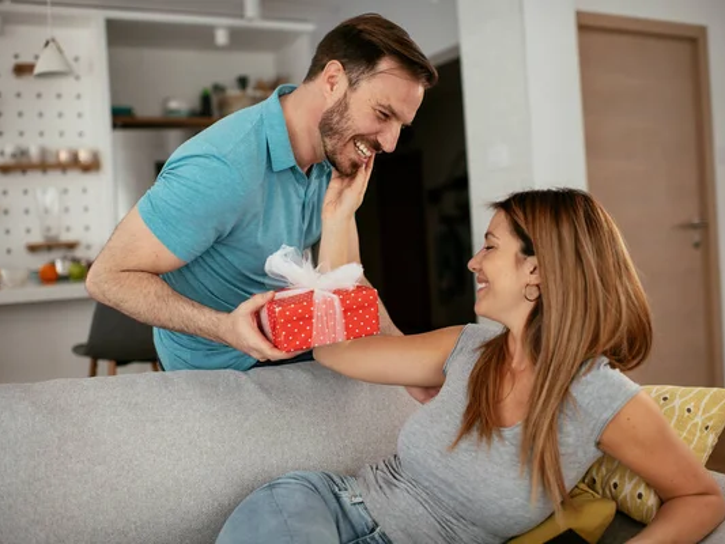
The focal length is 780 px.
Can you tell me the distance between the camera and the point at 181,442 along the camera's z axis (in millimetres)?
1629

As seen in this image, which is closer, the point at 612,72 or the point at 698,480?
the point at 698,480

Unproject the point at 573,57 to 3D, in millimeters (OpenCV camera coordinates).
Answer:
(1035, -1052, 3805)

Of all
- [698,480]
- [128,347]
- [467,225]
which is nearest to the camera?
[698,480]

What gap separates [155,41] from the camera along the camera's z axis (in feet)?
19.2

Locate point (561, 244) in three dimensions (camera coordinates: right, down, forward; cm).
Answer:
(38, -5, 148)

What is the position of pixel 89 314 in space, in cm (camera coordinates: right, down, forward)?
(-178, 28, 508)

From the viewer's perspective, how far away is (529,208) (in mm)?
1523

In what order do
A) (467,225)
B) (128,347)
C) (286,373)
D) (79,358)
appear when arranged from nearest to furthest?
(286,373), (128,347), (79,358), (467,225)

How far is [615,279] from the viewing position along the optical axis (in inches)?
57.7

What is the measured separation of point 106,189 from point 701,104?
382cm

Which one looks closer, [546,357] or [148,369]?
[546,357]

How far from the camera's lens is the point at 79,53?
5402 mm

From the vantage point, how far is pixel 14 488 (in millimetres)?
1469

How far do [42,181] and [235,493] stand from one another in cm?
430

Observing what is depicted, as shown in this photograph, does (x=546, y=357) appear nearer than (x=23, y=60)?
Yes

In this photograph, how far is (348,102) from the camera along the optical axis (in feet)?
5.63

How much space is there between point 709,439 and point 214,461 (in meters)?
1.00

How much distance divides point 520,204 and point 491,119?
8.16ft

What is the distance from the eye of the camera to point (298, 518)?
1.40 metres

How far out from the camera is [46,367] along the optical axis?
5067 mm

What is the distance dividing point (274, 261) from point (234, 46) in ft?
16.6

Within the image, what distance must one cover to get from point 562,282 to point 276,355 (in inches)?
21.8
